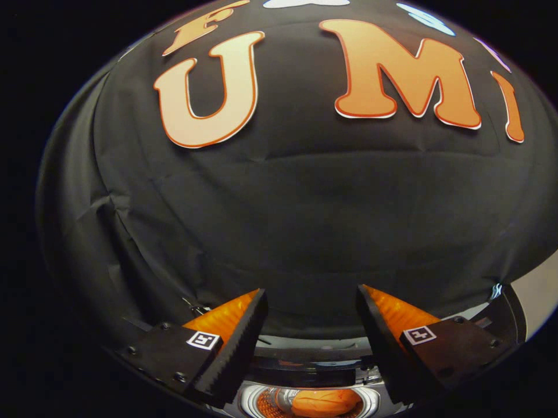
nearer the camera? the spot at (354, 266) or the spot at (371, 168) spot at (371, 168)
Check which of the spot at (258, 159) and the spot at (289, 323) is farther from the camera. spot at (289, 323)
whether the spot at (296, 197) is farther from the viewer than the spot at (289, 335)
(yes/no) no
I want to know how far the spot at (443, 221) is from the camera. I need it in inches. 14.5
dist the spot at (289, 323) to the spot at (443, 221)? I need it in inches. 33.5
What distance is there between the spot at (354, 266) and the spot at (289, 335)? I need it in inches. 25.7
